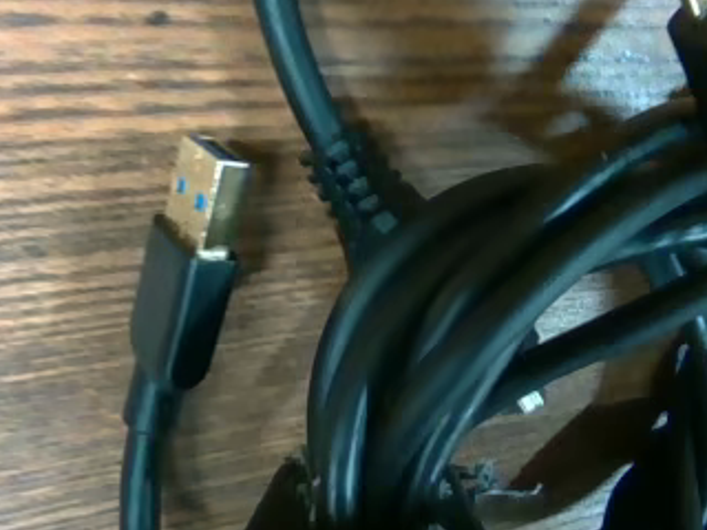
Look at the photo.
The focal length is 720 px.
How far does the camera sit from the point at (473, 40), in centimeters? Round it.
11 centimeters.
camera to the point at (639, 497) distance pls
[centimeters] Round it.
Close to 13 centimeters.
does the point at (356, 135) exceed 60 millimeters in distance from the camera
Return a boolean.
True
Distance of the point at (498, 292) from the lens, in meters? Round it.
Depth: 0.09 meters.
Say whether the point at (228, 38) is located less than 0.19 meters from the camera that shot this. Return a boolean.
True
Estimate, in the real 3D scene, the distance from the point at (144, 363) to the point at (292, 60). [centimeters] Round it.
Somewhere around 5 centimeters.
